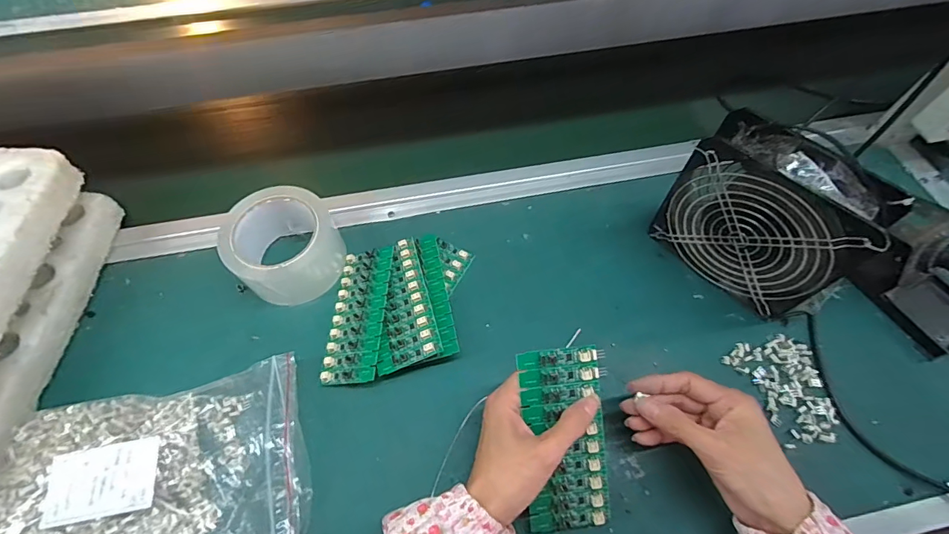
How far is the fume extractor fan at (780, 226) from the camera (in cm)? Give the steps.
Edge pixels: (710, 136), (902, 256)
True span ~ 20.5 cm
Span in the image = sqrt((902 - 710)**2 + (256 - 136)**2) = 226 px
Focal length ~ 430 px
Depth = focal length * true span / span in the image = 430 * 20.5 / 226 = 39.0 cm
